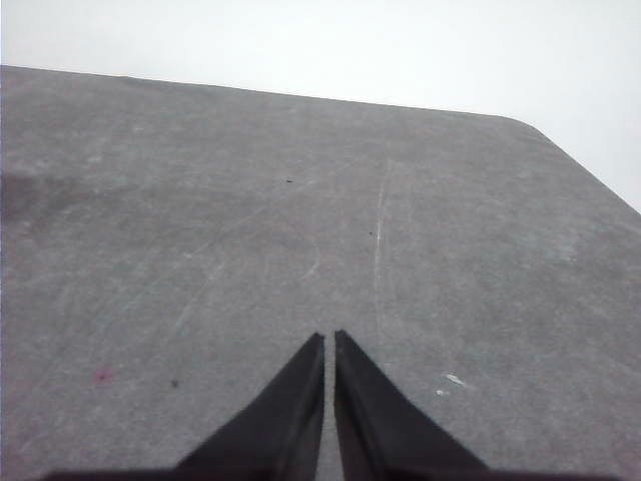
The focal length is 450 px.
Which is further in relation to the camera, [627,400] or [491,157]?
[491,157]

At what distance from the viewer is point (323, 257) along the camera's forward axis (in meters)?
0.348

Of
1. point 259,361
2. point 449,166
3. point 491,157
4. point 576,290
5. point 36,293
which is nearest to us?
point 259,361

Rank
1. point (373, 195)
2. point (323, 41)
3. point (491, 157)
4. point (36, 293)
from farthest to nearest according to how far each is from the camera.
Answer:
point (323, 41) > point (491, 157) > point (373, 195) > point (36, 293)

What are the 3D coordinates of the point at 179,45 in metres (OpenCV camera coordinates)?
(-0.211, -0.274, 0.644)

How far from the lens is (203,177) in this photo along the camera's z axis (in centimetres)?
43.1

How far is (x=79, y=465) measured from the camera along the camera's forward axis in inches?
7.77

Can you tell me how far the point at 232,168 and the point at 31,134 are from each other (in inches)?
8.17

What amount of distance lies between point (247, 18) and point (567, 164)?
0.469m

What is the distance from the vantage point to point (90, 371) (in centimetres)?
23.8

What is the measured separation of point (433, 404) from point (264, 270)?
14.6 centimetres

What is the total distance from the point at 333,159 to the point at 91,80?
14.71 inches

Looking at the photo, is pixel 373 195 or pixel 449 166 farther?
pixel 449 166

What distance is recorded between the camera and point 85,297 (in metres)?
0.282

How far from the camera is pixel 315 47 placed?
65.3 centimetres

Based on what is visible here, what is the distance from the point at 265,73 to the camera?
0.671m

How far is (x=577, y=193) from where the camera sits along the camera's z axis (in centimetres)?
50.9

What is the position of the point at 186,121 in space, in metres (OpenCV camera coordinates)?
(-0.170, -0.140, 0.542)

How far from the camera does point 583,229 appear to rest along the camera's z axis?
0.438 metres

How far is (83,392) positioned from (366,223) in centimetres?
24.8

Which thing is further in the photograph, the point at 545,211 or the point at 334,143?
the point at 334,143

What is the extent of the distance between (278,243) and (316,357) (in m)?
0.252

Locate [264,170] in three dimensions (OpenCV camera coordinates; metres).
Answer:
(-0.065, -0.070, 0.460)
